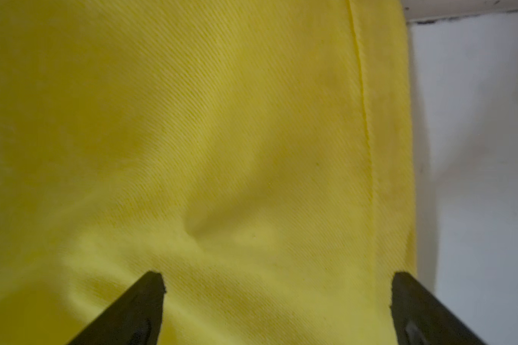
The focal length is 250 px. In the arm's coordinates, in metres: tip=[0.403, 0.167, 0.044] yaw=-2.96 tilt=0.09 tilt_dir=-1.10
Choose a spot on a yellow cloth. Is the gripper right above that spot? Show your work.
Yellow cloth: at (164, 109)
Going straight down, the gripper lands at: (277, 238)
Error right in the image ~ -0.042 m
Error up in the image ~ 0.058 m
Image right, in the arm's axes = (cos(yaw), sin(yaw)) = (cos(-2.96), sin(-2.96)) = (-0.984, -0.181)
Image up, in the arm's axes = (-sin(yaw), cos(yaw)) = (0.181, -0.984)
Move = error right * image right + error up * image up = -0.042 * (-0.984, -0.181) + 0.058 * (0.181, -0.984) = (0.052, -0.049) m
Target = tip + move = (0.403, 0.167) + (0.052, -0.049) = (0.455, 0.118) m
Length of the move = sqrt(0.052**2 + (-0.049)**2) = 0.071 m
Lined up (within 0.02 m)? 0.071 >= 0.02, so no
